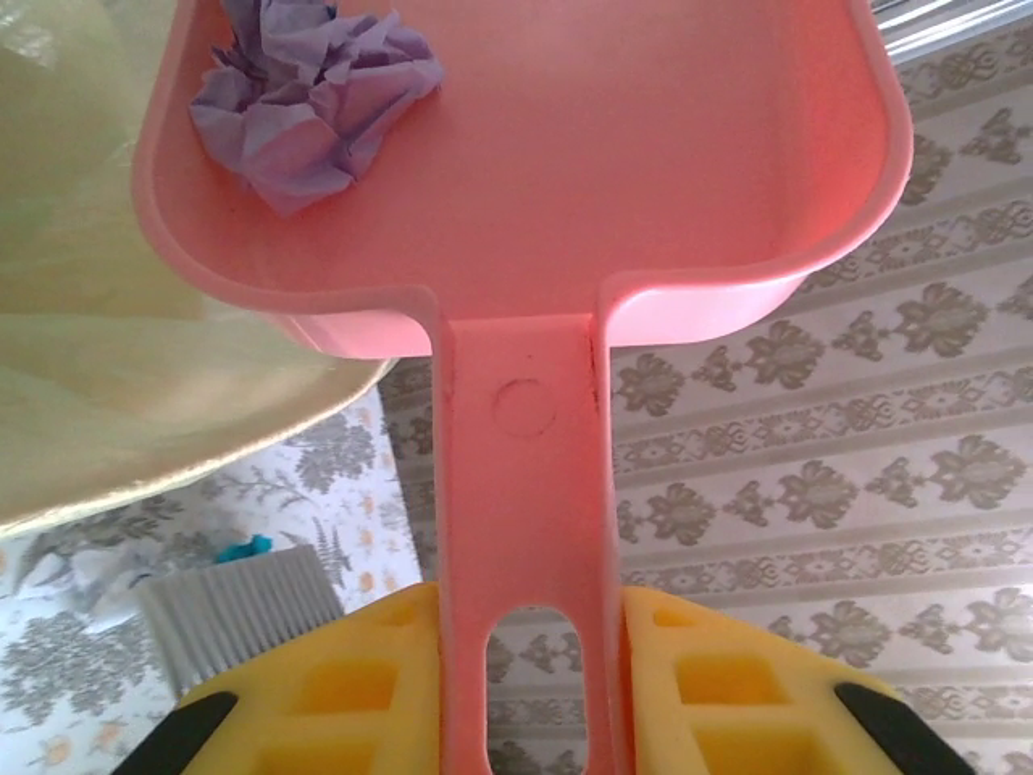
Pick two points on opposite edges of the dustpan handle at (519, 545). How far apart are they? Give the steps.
Actual size ≈ 2.3 cm
Endpoints: (442, 547), (616, 544)
Apparent size = √((616 - 442)² + (547 - 544)²) = 174 px
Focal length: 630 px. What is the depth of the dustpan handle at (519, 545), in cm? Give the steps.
Distance from the camera = focal length × actual size / apparent size = 630 × 2.3 / 174 = 8.3 cm
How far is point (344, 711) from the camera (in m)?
0.073
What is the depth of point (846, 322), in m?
0.591
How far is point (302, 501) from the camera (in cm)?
57.9
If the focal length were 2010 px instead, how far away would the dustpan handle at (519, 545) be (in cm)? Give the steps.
Distance from the camera = focal length × actual size / apparent size = 2010 × 2.3 / 174 = 26.6 cm
